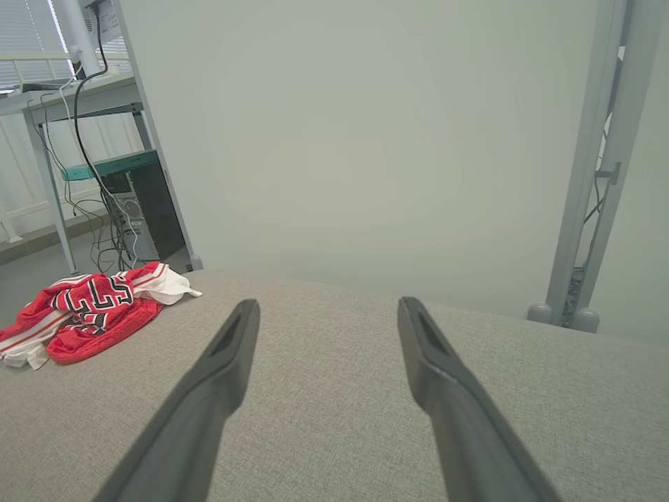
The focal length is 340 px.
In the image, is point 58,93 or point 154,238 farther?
point 154,238

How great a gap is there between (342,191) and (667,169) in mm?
532

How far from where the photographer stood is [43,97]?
116.1 cm

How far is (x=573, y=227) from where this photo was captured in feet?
1.932

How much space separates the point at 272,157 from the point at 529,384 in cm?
68.9

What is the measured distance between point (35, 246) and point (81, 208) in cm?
49.6

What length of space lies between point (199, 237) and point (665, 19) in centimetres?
106.3

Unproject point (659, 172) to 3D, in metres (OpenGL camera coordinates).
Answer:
(0.471, 0.114, -0.505)

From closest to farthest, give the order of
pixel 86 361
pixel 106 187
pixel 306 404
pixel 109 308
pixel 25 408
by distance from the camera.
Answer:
1. pixel 306 404
2. pixel 25 408
3. pixel 86 361
4. pixel 109 308
5. pixel 106 187

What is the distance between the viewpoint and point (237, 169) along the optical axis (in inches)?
34.41

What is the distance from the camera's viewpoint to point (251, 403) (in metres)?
0.310

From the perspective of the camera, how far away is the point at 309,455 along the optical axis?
0.255 meters

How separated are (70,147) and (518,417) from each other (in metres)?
2.673

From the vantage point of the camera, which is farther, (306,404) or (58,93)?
(58,93)

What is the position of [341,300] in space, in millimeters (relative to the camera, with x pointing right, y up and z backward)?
(9, -72, -500)

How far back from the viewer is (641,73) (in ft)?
1.570

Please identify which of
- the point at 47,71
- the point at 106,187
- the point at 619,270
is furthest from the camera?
the point at 47,71

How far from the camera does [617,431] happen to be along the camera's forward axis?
0.827 ft

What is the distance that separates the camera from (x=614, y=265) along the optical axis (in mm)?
579

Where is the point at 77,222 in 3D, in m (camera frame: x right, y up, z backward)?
(-1.863, 0.206, -2.437)

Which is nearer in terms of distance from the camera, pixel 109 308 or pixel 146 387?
pixel 146 387

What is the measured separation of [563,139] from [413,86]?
0.254 m

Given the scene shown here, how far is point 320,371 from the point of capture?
34.1 centimetres
